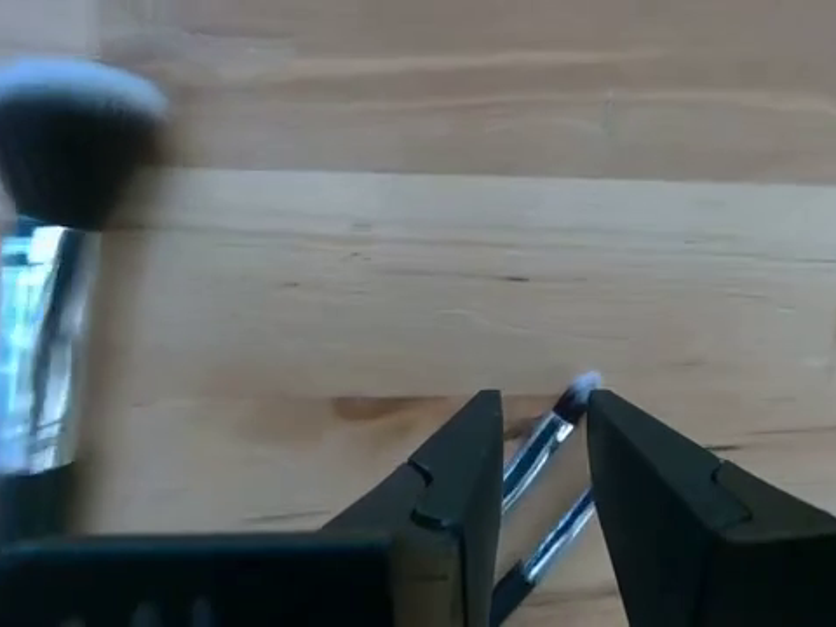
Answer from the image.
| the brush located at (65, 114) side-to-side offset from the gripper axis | left by 3.3 inches |
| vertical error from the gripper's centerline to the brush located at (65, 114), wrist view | up by 2.1 inches |
